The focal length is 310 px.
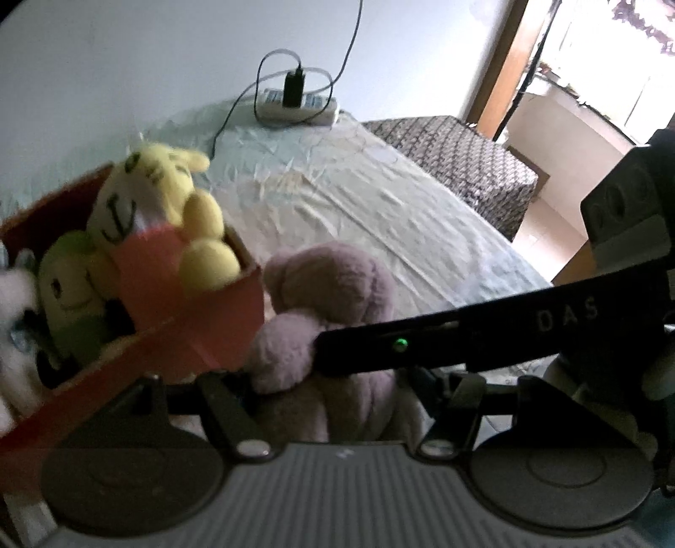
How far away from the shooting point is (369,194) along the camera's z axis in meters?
0.454

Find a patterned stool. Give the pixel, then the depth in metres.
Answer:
[454,155], 0.898 metres

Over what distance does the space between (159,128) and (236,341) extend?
527 millimetres

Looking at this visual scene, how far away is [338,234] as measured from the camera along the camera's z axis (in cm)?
38.9

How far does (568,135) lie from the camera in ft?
5.574

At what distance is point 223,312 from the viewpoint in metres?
0.173

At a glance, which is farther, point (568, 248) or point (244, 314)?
point (568, 248)

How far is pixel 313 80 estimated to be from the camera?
2.208 feet

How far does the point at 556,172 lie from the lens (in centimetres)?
192.4

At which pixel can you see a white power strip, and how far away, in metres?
(280,113), 0.540 metres

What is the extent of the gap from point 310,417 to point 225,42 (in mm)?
674

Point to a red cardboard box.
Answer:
[228, 325]

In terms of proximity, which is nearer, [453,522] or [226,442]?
[453,522]

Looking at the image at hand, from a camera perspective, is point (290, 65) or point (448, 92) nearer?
point (290, 65)

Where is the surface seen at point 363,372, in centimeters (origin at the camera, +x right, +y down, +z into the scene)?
(0.6, 3.3, 10.7)

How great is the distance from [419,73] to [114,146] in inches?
36.39

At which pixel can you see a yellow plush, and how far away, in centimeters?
[160, 189], 17.7 centimeters

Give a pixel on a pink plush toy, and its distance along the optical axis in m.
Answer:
(333, 287), 0.124 m

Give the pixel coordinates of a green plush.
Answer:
(72, 287)

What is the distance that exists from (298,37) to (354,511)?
0.783 metres

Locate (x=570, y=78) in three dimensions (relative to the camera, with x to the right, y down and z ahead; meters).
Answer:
(1.615, -1.450, 1.470)

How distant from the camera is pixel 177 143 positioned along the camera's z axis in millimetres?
461

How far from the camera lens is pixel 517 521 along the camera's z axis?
0.114 feet
